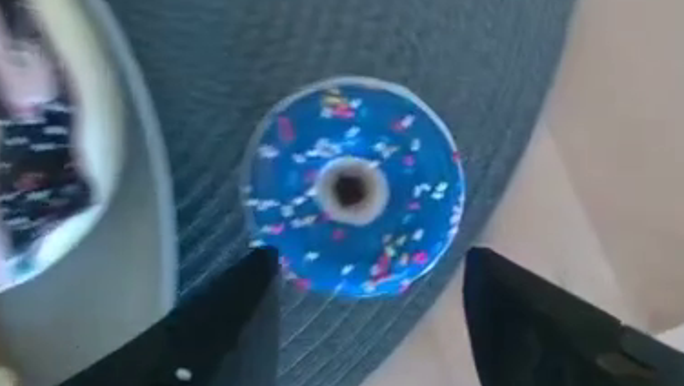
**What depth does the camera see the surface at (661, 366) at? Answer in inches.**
2.6 in

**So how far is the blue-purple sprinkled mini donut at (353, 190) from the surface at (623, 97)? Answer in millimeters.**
70 mm

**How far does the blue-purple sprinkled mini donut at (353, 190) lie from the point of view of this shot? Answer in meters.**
0.131 m

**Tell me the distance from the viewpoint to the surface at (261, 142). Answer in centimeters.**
12.7 cm

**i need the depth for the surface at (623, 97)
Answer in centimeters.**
14.3 cm

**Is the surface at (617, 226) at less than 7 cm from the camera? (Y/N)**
N

